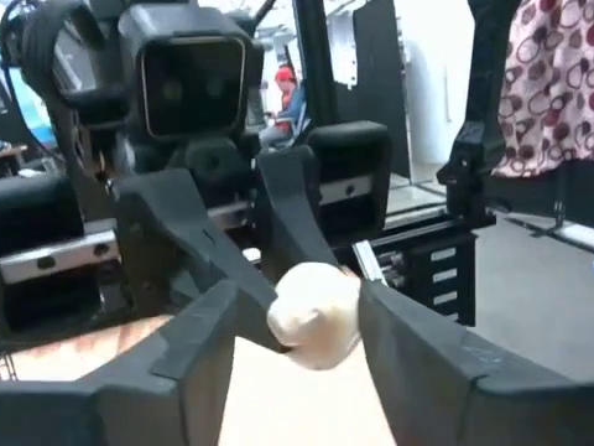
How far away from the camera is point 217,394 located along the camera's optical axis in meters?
0.081

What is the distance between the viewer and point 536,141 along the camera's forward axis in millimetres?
2488

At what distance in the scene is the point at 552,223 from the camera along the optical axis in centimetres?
259.1

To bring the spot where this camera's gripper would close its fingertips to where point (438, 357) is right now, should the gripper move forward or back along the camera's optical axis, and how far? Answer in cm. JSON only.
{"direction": "back", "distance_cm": 4.2}

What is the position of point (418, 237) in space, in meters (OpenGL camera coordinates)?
(0.201, -0.024, -0.689)

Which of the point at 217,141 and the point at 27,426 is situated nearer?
the point at 27,426

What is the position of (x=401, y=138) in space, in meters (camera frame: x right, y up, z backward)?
(0.980, 0.805, -3.907)

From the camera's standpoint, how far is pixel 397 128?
3893 millimetres

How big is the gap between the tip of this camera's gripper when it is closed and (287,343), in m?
0.013

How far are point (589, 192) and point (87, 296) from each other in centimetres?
277.8

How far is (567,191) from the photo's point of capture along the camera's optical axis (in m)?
2.461

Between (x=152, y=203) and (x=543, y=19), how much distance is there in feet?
8.974

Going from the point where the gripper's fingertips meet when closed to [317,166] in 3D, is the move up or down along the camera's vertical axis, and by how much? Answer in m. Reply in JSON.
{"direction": "up", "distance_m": 0.044}

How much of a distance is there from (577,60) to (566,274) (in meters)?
1.108

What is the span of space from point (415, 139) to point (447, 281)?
12.342 ft

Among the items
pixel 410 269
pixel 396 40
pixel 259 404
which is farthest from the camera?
pixel 396 40

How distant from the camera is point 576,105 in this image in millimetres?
2251

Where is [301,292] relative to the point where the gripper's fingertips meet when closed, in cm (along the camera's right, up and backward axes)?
(0.1, 0.0, -0.6)

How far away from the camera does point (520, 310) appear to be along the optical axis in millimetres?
1812

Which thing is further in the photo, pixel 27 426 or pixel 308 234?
pixel 308 234

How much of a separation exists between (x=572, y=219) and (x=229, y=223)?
2.823 m

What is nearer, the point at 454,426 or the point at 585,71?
the point at 454,426

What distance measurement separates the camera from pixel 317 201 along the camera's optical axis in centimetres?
17.3

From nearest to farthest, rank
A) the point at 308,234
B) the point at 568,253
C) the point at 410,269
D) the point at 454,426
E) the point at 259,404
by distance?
the point at 454,426 < the point at 308,234 < the point at 259,404 < the point at 410,269 < the point at 568,253

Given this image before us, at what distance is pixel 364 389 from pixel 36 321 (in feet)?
1.055

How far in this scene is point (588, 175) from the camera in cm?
233.5

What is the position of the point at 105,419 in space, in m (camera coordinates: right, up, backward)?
(-0.018, -0.019, -0.036)
